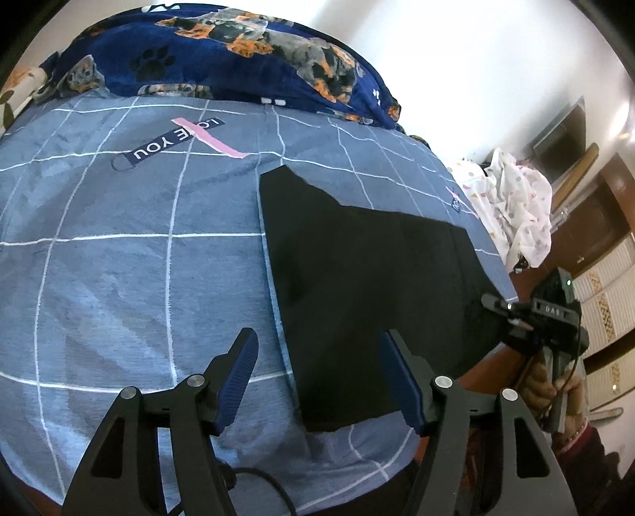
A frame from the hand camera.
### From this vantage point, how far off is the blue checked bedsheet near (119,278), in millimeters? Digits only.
144

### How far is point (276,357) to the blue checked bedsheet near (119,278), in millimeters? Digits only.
140

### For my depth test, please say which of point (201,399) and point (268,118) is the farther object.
point (268,118)

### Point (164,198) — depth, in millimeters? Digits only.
193

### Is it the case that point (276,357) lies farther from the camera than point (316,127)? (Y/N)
N

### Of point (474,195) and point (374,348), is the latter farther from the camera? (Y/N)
N

